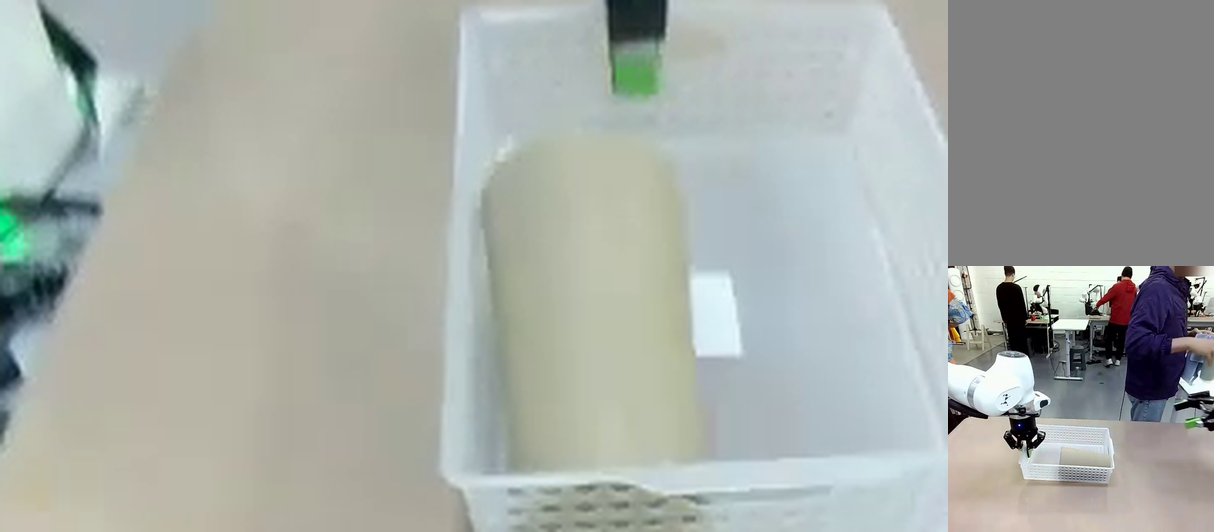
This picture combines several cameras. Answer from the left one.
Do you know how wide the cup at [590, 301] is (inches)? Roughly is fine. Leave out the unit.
3
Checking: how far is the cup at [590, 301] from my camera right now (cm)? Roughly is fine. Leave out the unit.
44
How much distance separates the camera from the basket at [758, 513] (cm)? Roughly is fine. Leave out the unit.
41
